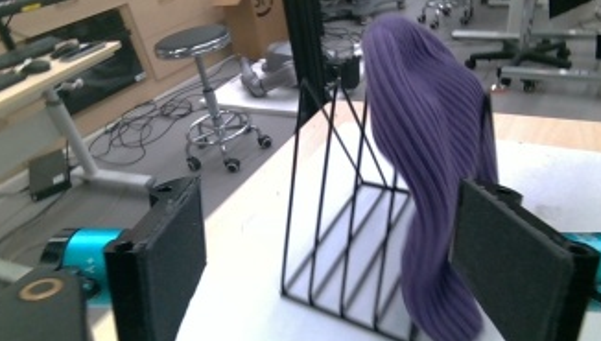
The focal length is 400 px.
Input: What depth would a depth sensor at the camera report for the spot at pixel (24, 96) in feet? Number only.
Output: 3.9
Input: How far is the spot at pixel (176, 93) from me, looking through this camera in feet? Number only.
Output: 9.0
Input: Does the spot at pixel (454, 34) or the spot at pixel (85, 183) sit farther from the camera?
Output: spot at pixel (454, 34)
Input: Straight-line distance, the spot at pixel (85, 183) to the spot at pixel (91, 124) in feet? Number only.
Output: 2.1
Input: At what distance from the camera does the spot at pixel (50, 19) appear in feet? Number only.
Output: 7.1
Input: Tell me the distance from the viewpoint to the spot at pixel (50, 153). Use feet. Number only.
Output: 7.0
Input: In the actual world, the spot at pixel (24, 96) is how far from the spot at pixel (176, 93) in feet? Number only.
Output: 5.3
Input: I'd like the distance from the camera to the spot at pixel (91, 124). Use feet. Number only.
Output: 8.0
